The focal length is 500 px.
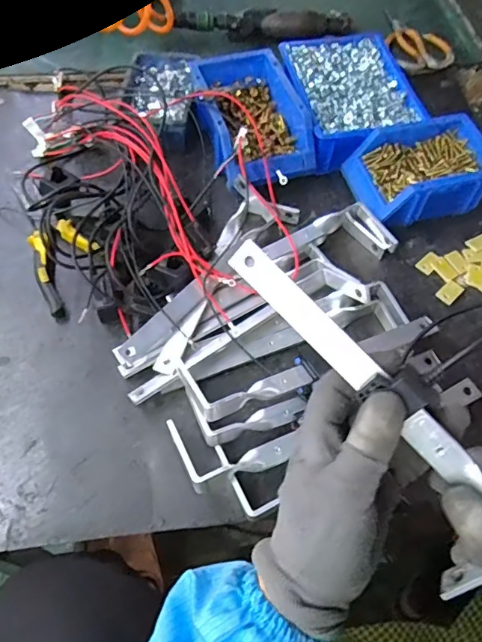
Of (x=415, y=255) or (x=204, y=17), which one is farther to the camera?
(x=204, y=17)

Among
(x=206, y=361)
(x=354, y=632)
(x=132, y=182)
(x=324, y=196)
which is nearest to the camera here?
(x=206, y=361)

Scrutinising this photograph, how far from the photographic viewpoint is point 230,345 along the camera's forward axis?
1.614 ft

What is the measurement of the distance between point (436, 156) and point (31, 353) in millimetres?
511

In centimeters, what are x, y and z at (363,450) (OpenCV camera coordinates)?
(6.7, 7.1, 27.2)

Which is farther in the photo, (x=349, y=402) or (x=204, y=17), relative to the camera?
(x=204, y=17)

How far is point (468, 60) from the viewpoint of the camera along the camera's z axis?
2.491 ft

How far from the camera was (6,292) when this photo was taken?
1.774 feet

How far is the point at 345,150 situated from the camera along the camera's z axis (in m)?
0.609

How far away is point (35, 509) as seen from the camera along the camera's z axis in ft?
1.395

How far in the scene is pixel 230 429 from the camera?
44.0cm

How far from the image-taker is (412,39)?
2.579ft

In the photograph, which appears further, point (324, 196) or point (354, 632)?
point (354, 632)

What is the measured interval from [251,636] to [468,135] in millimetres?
573

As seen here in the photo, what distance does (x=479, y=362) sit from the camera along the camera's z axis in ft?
1.653

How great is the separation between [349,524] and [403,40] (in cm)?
78.7

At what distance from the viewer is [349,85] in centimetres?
65.8

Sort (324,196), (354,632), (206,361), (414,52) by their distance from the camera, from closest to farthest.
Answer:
(206,361) < (324,196) < (354,632) < (414,52)

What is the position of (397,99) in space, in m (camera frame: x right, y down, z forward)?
(0.200, -0.284, 0.636)

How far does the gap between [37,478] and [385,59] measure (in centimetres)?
66.7

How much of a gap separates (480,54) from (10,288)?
0.773 m

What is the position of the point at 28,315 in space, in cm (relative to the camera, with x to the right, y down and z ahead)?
(-22.6, -0.6, 52.8)

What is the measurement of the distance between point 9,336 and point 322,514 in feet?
1.266
